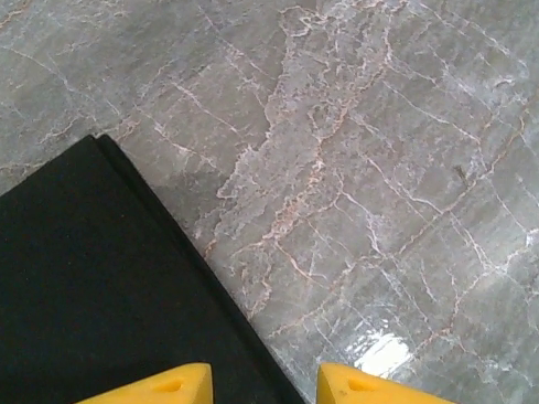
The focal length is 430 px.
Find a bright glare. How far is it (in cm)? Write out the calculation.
Position in the image: (384, 351)
Edge pixels: (370, 345), (396, 368)
Apparent size = √((396 − 370)² + (368 − 345)²) = 35 px
Real size ≈ 1.3 cm
Depth = focal length × real size / apparent size = 430 × 1.3 / 35 = 16.0 cm
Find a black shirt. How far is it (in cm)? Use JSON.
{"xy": [41, 304], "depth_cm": 13.3}
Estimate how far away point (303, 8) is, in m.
0.15
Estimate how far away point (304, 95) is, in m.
0.15
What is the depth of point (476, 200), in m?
0.16
